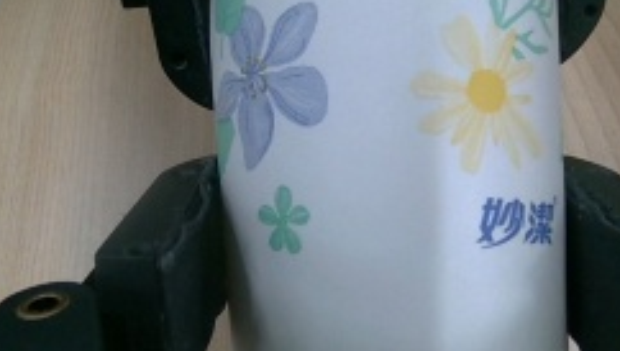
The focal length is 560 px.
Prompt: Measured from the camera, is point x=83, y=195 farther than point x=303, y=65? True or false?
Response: True.

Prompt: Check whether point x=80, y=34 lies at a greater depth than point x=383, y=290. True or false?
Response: True.

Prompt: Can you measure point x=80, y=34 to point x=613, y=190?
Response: 20.6 cm.

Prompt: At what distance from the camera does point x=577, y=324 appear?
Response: 8.1 cm.

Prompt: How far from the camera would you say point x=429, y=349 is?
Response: 6.8 cm.

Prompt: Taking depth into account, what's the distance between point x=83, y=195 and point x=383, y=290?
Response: 15.0 cm.

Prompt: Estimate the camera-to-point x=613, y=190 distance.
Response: 8.0 cm.

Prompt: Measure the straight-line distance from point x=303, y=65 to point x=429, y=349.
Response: 3.8 cm.

